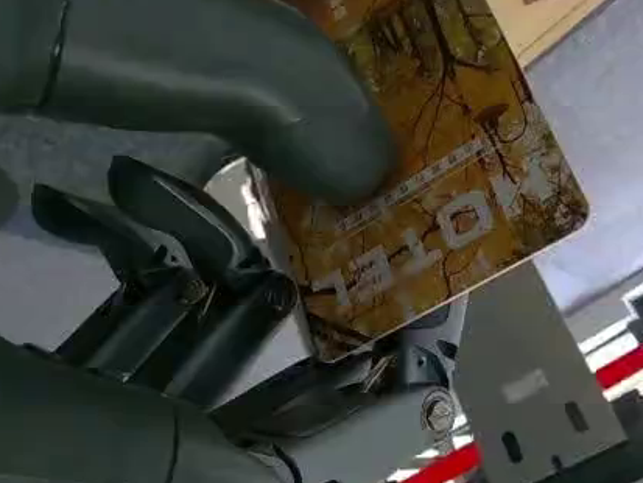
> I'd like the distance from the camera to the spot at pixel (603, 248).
8.5 feet from the camera.
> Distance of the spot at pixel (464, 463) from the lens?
I'd say 3.9 feet.
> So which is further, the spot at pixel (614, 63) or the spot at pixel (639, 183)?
The spot at pixel (639, 183) is deeper.
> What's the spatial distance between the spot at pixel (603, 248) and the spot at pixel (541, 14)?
They're about 7.6 feet apart.
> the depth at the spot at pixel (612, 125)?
Depth: 6.4 feet.
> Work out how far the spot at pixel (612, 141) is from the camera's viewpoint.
Around 6.6 feet.
